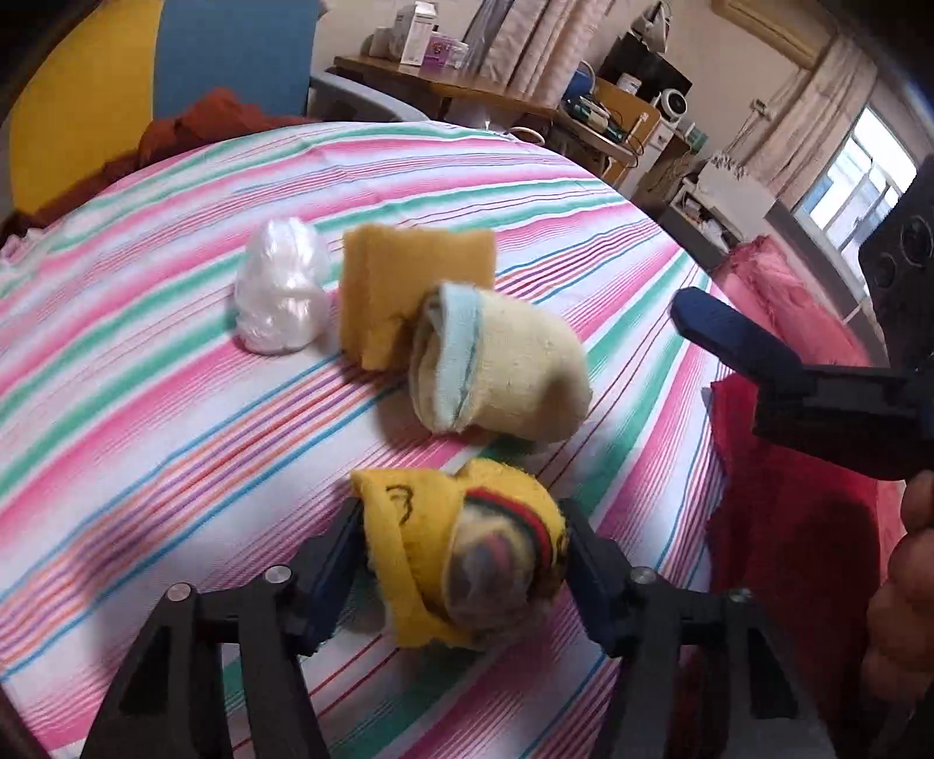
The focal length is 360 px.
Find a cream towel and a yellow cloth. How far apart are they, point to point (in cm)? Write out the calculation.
Cream towel: pixel (494, 362), depth ≈ 12.4 cm
Yellow cloth: pixel (390, 267), depth ≈ 12.7 cm
Gap in the image plane ≈ 5.3 cm
Depth gap = 12.7 - 12.4 = 0.3 cm
Total distance = √(gap in the image plane² + depth gap²) = √(5.3² + 0.3²) = 5.3 cm
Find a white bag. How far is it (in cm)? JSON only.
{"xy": [283, 306], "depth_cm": 14.0}
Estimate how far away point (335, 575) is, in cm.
8.0
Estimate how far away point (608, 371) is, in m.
0.213
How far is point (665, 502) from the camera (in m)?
0.171
